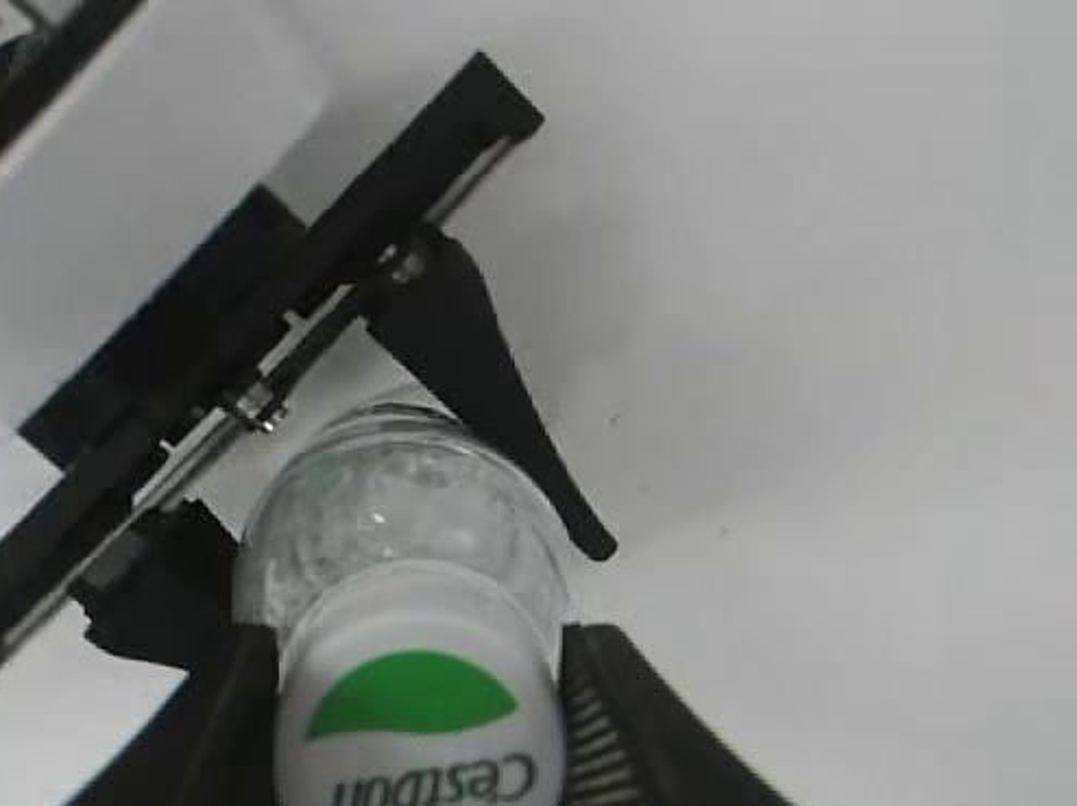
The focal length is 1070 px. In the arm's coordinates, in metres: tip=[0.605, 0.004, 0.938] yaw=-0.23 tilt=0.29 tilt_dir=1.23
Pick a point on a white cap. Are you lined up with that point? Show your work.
White cap: pixel (417, 752)
Where the gripper would land: (422, 706)
Gap right in the image: about -0.001 m
Gap up in the image: about 0.002 m
Image right, in the arm's axes = (cos(yaw), sin(yaw)) = (cos(-0.23), sin(-0.23)) = (0.974, -0.228)
Image up, in the arm's axes = (-sin(yaw), cos(yaw)) = (0.228, 0.974)
Move = gap right * image right + gap up * image up = -0.001 * (0.974, -0.228) + 0.002 * (0.228, 0.974) = (-0.001, 0.002) m
Target = tip + move = (0.605, 0.004) + (-0.001, 0.002) = (0.604, 0.006) m
Distance to move = sqrt((-0.001)^2 + 0.002^2) = 0.002 m
Lined up (within 0.02 m)? 0.002 < 0.02, so yes
